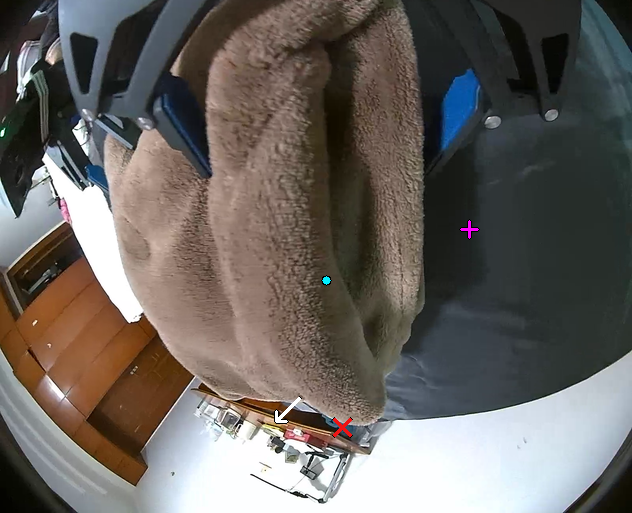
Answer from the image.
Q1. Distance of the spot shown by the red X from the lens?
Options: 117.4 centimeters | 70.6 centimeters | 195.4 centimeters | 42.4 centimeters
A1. 117.4 centimeters

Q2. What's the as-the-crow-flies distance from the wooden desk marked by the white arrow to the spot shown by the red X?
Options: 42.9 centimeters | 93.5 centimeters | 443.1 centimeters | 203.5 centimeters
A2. 42.9 centimeters

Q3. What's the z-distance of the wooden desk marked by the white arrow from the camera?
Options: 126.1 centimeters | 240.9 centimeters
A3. 126.1 centimeters

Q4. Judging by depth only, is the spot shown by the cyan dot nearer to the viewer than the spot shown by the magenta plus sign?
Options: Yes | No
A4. Yes

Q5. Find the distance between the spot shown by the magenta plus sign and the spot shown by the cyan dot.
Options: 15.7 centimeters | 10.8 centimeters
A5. 10.8 centimeters

